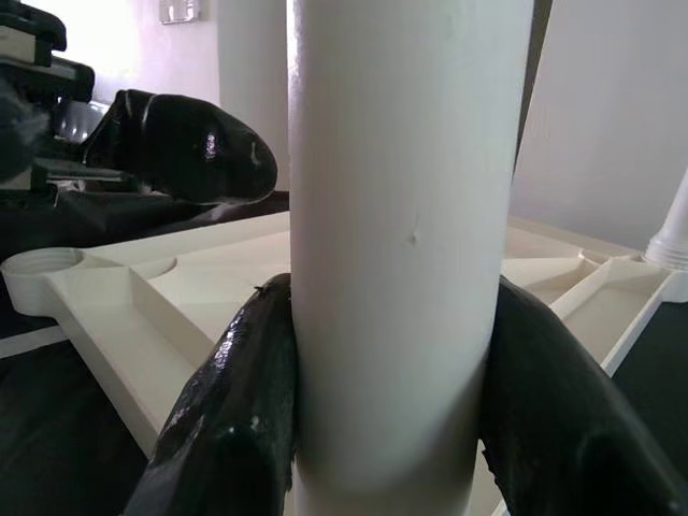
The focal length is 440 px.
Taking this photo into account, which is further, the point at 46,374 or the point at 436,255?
the point at 46,374

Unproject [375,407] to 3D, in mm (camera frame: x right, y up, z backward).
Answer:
(5, -24, -67)

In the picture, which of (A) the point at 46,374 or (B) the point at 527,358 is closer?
(B) the point at 527,358

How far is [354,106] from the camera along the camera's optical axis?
0.058 meters

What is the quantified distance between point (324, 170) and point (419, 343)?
29mm

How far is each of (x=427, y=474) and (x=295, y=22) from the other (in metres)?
0.072

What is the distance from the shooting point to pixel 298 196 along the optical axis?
0.067m

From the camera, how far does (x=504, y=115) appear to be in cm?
6.2

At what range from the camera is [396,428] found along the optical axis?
67mm

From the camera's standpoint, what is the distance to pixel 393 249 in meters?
0.061

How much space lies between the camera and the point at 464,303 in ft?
0.210

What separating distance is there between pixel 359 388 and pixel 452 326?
1.7 cm

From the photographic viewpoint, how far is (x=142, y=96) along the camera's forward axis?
13.1cm

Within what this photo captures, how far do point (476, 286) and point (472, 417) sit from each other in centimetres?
2.3

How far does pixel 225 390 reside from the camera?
5.9 cm

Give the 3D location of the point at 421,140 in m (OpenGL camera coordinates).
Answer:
(0.010, 0.015, -0.057)

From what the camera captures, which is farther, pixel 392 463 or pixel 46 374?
pixel 46 374

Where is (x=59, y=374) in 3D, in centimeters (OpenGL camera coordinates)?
(-16.9, -7.3, -25.8)

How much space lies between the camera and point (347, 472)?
0.071 m

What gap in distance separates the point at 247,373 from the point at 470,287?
34 millimetres

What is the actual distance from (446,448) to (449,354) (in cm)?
1.7
